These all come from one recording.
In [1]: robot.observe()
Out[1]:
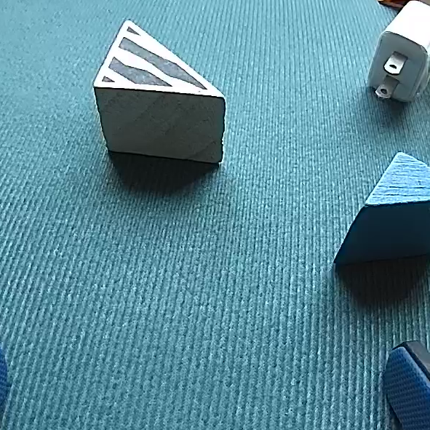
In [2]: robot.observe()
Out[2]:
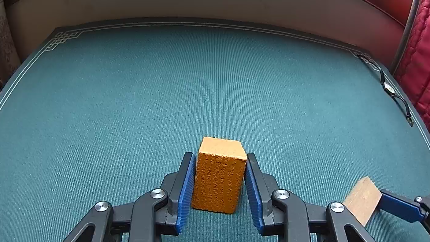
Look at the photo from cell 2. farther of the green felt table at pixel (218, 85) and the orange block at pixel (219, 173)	green felt table
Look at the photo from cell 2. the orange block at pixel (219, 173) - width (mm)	28
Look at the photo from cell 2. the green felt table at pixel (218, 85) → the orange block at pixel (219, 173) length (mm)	108
